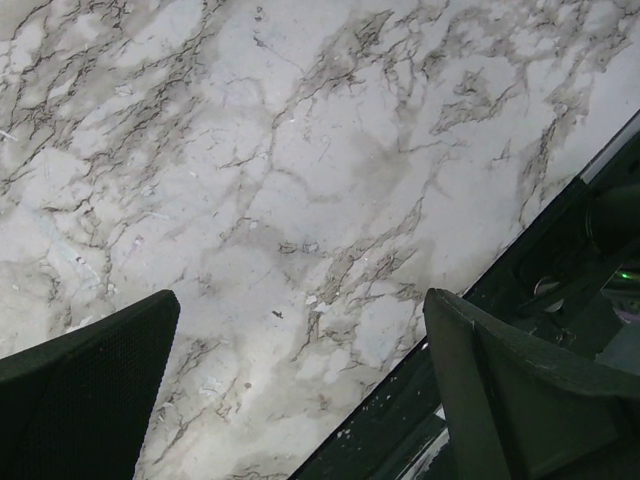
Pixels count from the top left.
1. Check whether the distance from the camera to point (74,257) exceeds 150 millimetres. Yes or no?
yes
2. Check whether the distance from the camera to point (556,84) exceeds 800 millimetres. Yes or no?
no
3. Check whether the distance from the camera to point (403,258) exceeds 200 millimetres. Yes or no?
yes
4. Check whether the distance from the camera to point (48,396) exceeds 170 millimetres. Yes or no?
no
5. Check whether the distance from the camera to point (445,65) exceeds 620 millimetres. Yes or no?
no
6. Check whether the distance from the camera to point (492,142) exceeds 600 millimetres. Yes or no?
no
